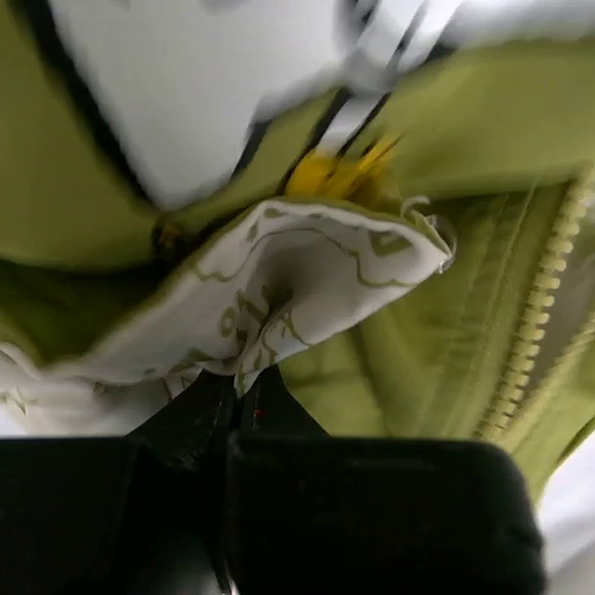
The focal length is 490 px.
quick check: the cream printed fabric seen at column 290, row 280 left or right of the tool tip right
